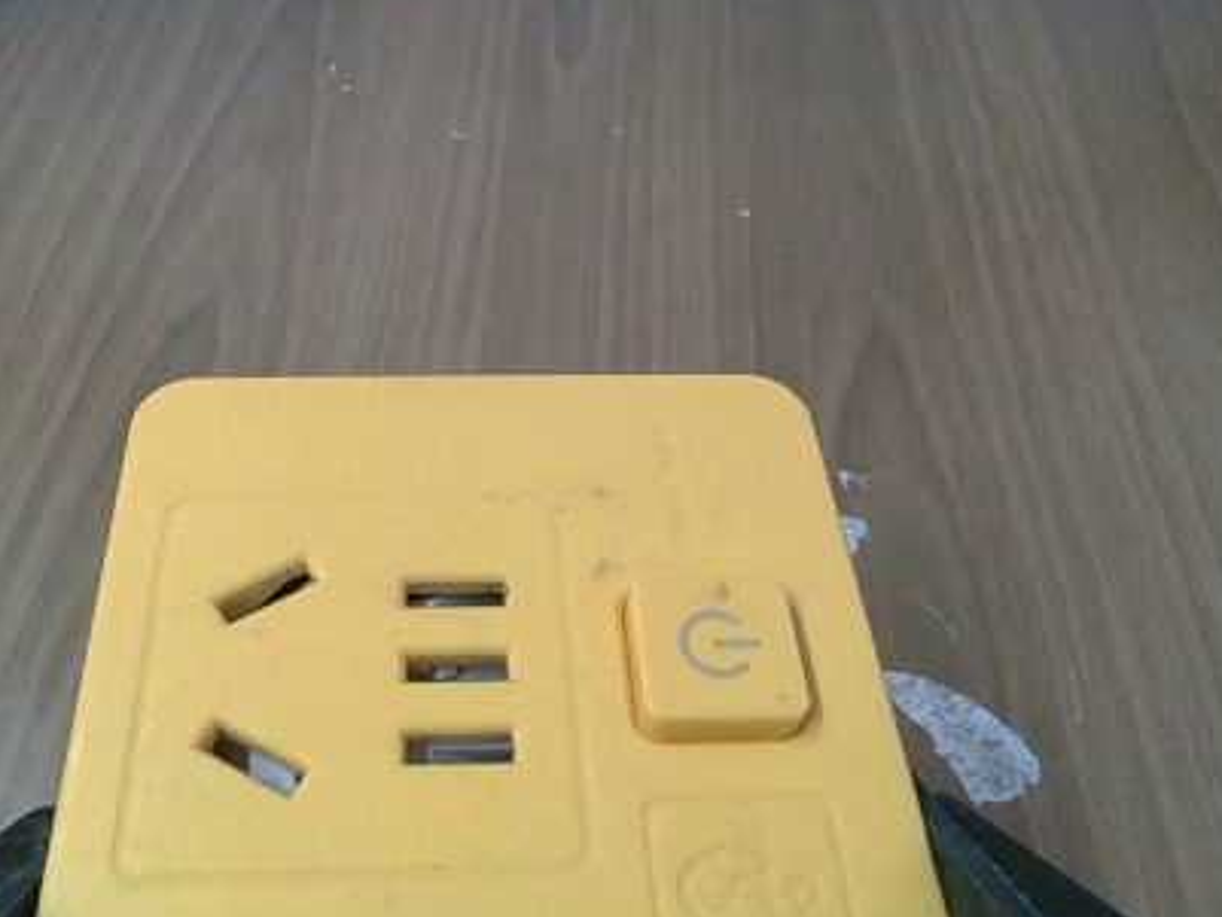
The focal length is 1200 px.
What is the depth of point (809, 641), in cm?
8.8
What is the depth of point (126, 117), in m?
0.277
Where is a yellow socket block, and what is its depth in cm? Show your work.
Position in the image: (492, 842)
Edge pixels: (65, 780), (906, 772)
Apparent size = sqrt((906 - 65)^2 + (780 - 772)^2) = 841 px
Real size: about 5.7 cm
Distance from the camera = focal length * real size / apparent size = 1200 * 5.7 / 841 = 8.1 cm
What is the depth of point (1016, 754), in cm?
17.9
